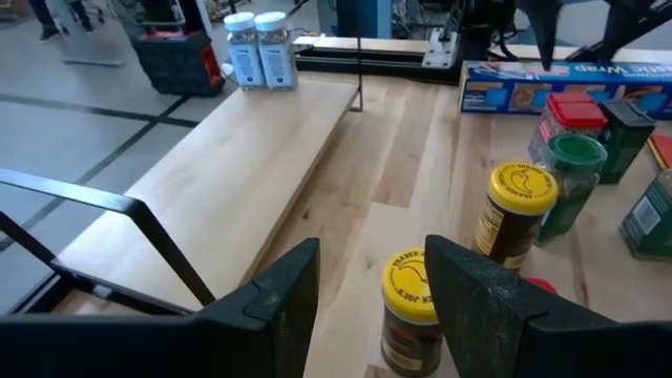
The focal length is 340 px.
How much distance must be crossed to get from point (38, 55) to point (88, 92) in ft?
4.739

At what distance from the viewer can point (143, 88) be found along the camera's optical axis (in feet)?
9.419

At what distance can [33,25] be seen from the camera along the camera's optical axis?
4361mm

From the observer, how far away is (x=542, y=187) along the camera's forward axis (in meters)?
0.258

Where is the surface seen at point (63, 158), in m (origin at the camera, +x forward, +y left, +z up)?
(2.190, 1.786, 0.225)

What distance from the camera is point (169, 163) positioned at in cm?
43.2

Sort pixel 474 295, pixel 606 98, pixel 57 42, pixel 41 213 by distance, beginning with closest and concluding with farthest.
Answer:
1. pixel 474 295
2. pixel 606 98
3. pixel 41 213
4. pixel 57 42

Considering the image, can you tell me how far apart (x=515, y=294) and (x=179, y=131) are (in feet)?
8.321

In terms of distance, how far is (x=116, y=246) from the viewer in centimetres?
33.7

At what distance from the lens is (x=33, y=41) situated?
12.850ft

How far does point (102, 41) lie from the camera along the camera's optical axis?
3680mm

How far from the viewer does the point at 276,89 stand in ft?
1.794

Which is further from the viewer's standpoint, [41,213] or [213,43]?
[213,43]

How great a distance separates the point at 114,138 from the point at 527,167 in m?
2.683

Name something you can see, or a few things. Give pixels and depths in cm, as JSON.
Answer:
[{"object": "yellow-lidded jar", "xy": [412, 309], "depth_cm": 19.8}]

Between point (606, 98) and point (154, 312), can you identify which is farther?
point (606, 98)

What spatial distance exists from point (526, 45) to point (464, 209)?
48.4 centimetres

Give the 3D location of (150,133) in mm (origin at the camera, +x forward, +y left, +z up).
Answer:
(2323, 1287, 403)
